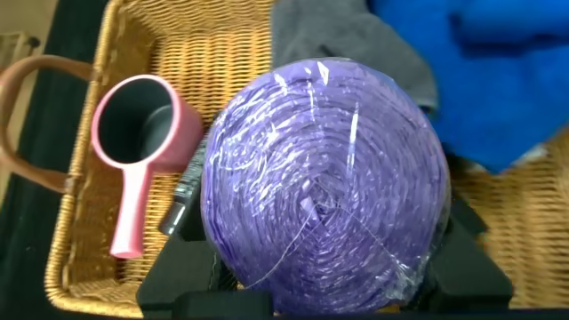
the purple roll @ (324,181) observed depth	7.1 centimeters
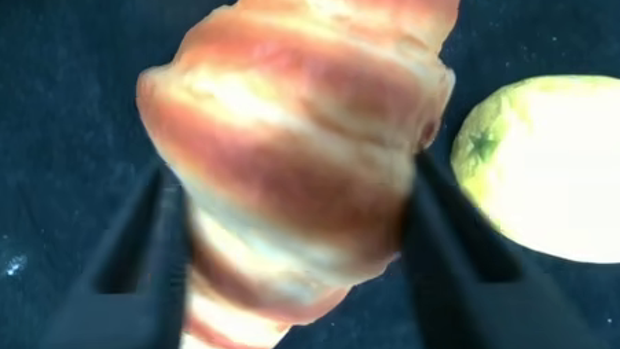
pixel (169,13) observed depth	13.4 centimeters
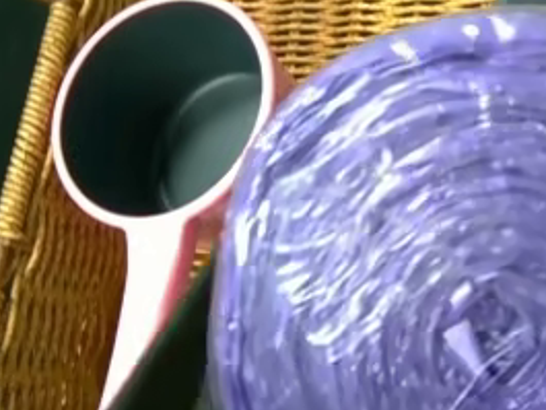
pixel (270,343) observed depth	7.4 centimeters
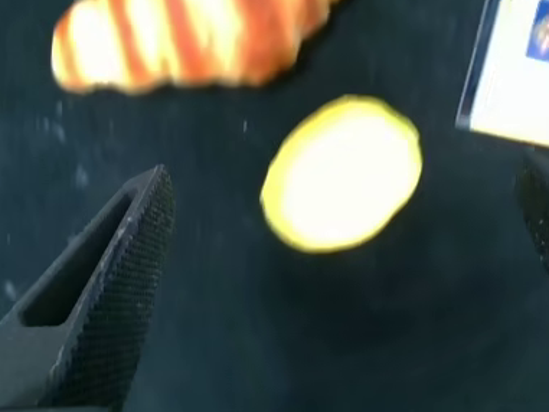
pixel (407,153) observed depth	20.4 centimeters
